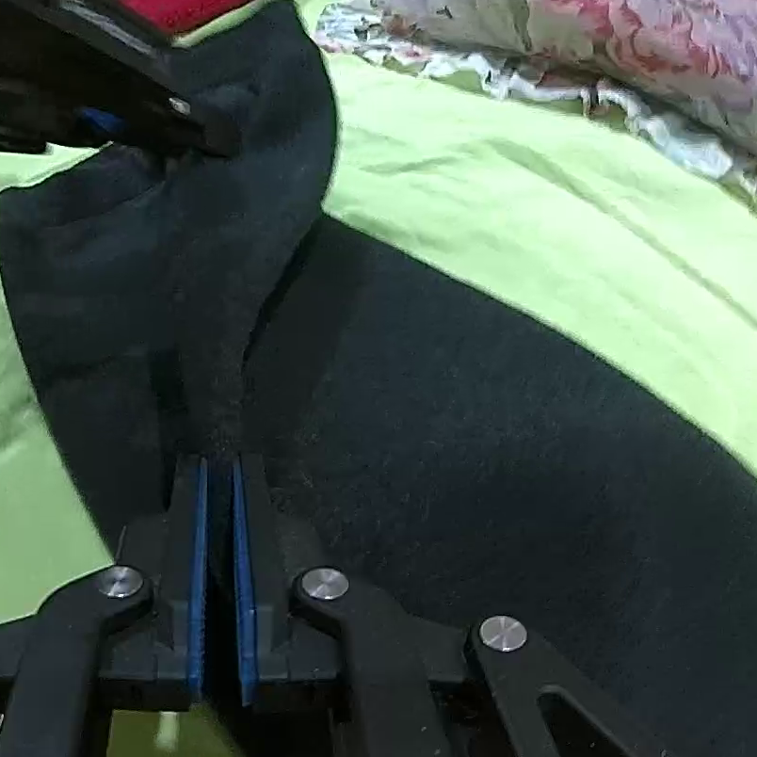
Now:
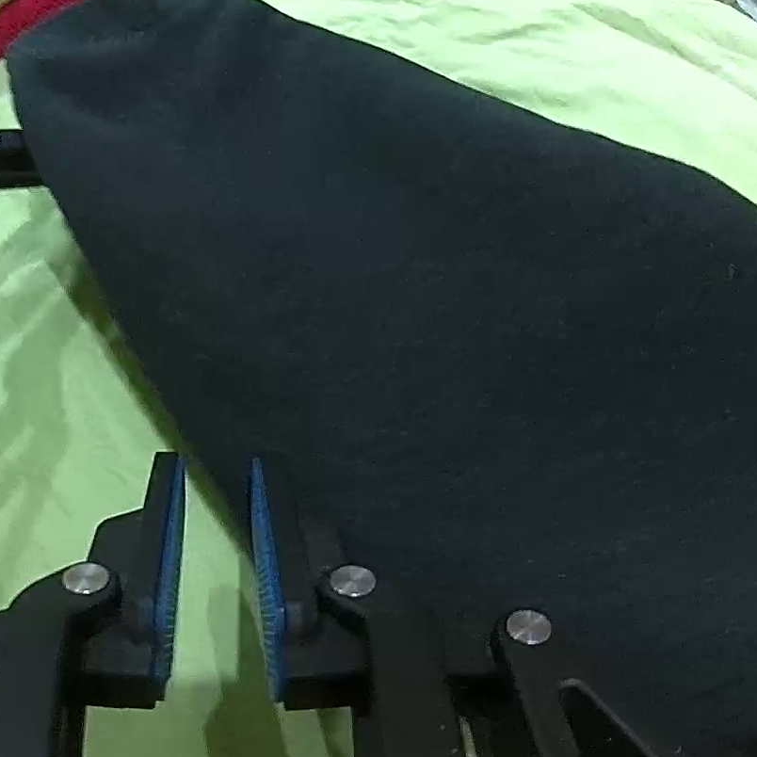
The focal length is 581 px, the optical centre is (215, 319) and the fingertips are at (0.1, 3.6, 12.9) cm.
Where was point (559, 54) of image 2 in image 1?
[453, 191]
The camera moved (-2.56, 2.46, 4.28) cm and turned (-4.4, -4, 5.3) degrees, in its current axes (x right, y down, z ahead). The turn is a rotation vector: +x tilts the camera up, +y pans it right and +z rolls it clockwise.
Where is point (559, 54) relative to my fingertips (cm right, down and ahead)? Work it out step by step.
Same point in image 1: (453, 191)
Lens distortion: too large to triangulate
Depth ~ 20.2 cm
Right of the camera ~ 15.1 cm
Down from the camera ~ -11.6 cm
Offset = (right, down, depth) - fingertips = (15.1, -11.6, 20.2) - (0.1, 3.6, 12.9) = (15.0, -15.2, 7.3) cm
If I closed now, would that point be between the fingertips? no
